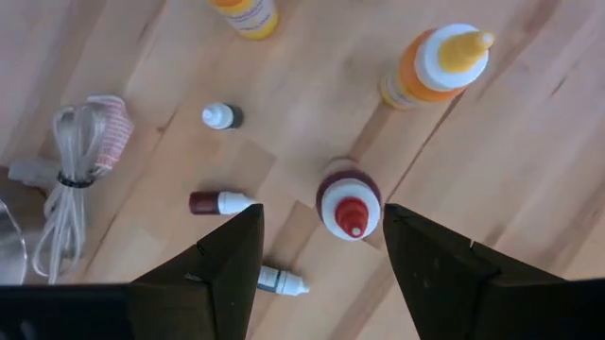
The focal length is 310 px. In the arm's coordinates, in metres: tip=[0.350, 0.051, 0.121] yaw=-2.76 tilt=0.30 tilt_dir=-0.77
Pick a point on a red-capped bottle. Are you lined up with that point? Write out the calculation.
Red-capped bottle: pixel (349, 204)
Where the gripper would land: (332, 201)
Offset right in the image ~ 0.007 m
Offset up in the image ~ -0.001 m
Image right, in the arm's axes = (cos(yaw), sin(yaw)) = (cos(-2.76), sin(-2.76)) = (-0.928, -0.372)
Image up, in the arm's axes = (-sin(yaw), cos(yaw)) = (0.372, -0.928)
Move = offset right * image right + offset up * image up = 0.007 * (-0.928, -0.372) + (-0.001) * (0.372, -0.928) = (-0.007, -0.002) m
New position = tip + move = (0.350, 0.051) + (-0.007, -0.002) = (0.343, 0.049) m
Distance to move = sqrt((-0.007)**2 + (-0.002)**2) = 0.007 m
Lined up (within 0.02 m)? 0.007 < 0.02, so yes
